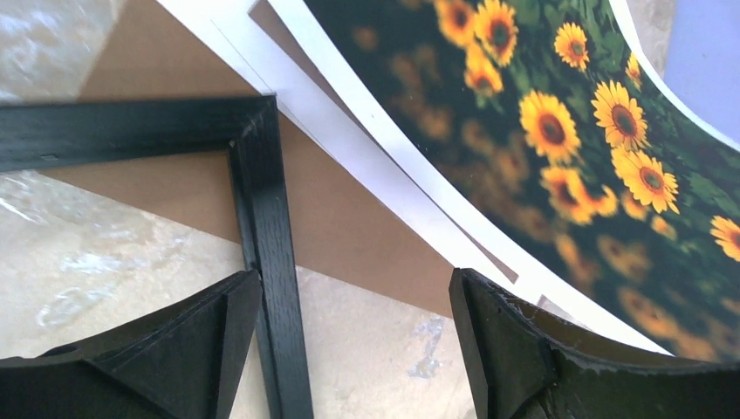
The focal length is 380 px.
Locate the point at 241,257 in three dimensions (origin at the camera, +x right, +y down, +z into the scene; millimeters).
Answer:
(-74, 24, 207)

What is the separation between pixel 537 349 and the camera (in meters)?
0.078

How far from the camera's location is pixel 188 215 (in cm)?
18.8

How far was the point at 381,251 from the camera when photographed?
0.849ft

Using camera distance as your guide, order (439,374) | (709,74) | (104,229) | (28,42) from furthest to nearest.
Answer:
1. (709,74)
2. (439,374)
3. (104,229)
4. (28,42)

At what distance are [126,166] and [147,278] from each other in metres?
0.056

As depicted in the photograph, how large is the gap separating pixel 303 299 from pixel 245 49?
0.146 m

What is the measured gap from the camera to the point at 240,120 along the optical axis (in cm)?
16.7

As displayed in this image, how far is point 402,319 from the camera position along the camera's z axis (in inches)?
11.23

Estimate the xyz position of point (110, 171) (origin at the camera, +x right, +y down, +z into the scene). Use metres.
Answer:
(-0.119, -0.019, 0.166)

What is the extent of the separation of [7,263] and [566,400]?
0.682 feet

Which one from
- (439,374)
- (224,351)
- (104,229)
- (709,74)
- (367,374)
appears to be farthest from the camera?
(709,74)

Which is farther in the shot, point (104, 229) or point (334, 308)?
point (334, 308)

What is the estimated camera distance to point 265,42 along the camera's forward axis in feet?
0.616

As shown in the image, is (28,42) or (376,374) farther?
(376,374)

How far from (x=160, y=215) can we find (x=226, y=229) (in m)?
0.032

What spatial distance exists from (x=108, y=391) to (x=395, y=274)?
0.214 meters

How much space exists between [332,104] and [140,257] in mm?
127

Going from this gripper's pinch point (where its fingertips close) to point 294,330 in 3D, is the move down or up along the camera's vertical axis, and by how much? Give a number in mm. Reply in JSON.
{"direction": "down", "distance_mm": 39}

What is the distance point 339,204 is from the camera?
232 millimetres

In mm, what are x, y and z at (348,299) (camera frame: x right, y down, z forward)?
(-18, 58, 253)

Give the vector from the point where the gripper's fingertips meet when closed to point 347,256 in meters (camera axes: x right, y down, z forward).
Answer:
(-0.010, 0.003, 0.096)

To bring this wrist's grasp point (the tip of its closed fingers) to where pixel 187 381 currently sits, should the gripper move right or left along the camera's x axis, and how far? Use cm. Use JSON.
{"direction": "left", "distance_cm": 3.9}

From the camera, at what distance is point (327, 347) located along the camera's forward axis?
254 mm

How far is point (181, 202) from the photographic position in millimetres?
185

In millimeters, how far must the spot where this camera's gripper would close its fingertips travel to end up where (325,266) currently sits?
93
